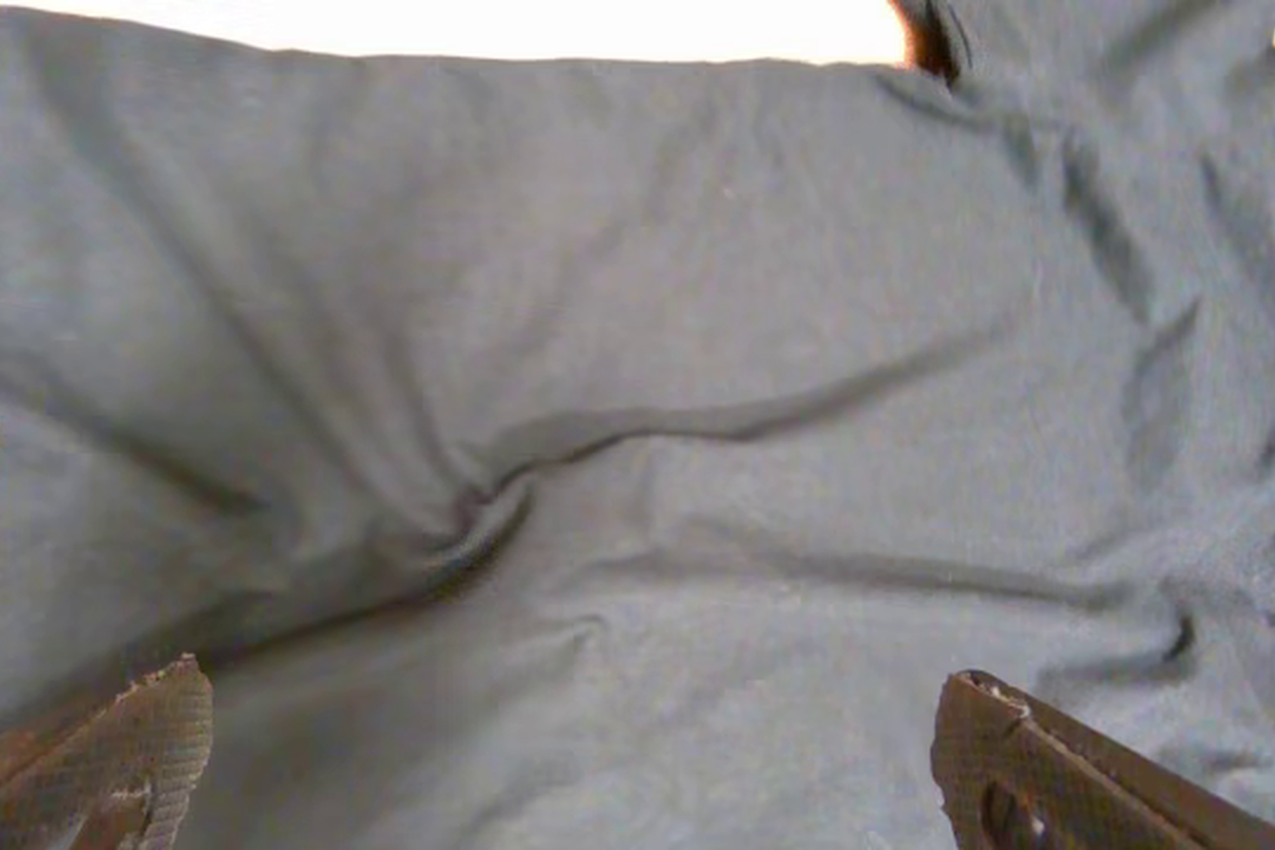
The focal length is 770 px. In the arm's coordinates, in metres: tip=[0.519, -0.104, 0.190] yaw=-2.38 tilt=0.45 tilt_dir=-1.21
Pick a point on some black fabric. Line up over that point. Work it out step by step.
Black fabric: pixel (607, 404)
Spot straight below the gripper: (476, 494)
Error right in the picture ≈ 0.049 m
Error up in the picture ≈ 0.034 m
Picture right, in the arm's axes = (cos(yaw), sin(yaw)) = (cos(-2.38), sin(-2.38)) = (-0.724, -0.690)
Picture up, in the arm's axes = (-sin(yaw), cos(yaw)) = (0.690, -0.724)
Move = error right × picture right + error up × picture up = 0.049 × (-0.724, -0.690) + 0.034 × (0.690, -0.724) = (-0.012, -0.058) m
New position = tip + move = (0.519, -0.104) + (-0.012, -0.058) = (0.507, -0.162) m
Length of the move = √((-0.012)² + (-0.058)²) = 0.059 m
Lined up already (within 0.02 m)? 0.059 ≥ 0.02, so no
